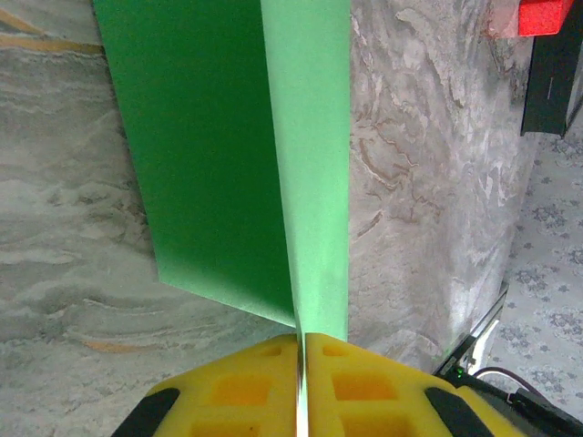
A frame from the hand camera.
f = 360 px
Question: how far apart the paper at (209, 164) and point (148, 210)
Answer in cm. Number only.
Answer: 2.7

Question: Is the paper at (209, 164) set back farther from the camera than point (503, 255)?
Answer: no

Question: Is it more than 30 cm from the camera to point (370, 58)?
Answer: no

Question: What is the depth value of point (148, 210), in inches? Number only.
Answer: 3.7

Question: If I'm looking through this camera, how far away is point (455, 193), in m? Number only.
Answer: 0.292

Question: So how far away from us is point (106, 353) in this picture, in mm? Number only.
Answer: 99

